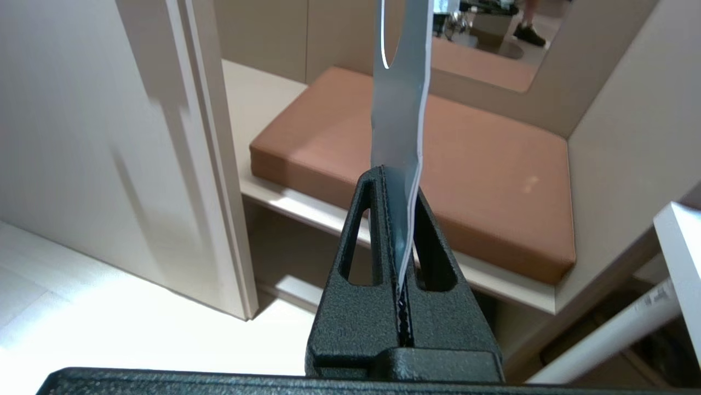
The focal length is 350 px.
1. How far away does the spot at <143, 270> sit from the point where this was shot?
Roughly 103 centimetres from the viewpoint.
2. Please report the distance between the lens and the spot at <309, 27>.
It's 101 centimetres away.
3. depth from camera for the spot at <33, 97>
Estimated at 65 centimetres.
